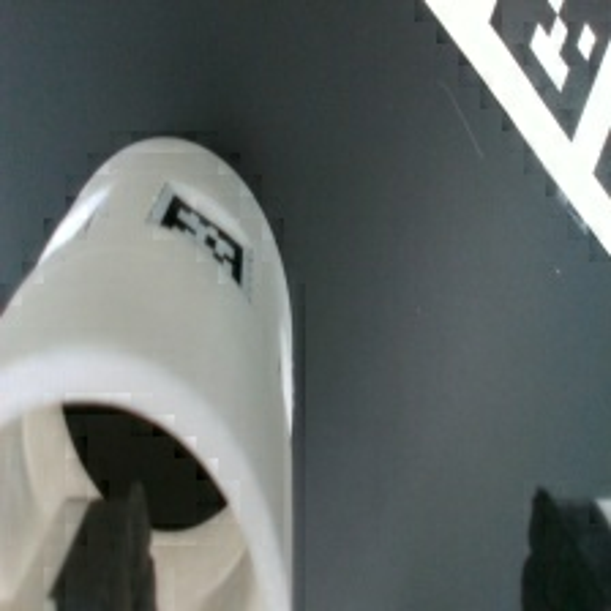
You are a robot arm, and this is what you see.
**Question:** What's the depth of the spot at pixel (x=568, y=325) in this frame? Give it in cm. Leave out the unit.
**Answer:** 19.9

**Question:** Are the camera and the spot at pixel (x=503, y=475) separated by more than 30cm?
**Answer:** no

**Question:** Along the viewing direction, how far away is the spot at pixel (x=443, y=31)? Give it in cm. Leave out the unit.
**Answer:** 17.1

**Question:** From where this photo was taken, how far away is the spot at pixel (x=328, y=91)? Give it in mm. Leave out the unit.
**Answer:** 167

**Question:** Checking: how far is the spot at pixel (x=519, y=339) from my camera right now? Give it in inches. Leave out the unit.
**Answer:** 7.7

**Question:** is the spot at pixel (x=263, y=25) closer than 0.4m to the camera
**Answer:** yes

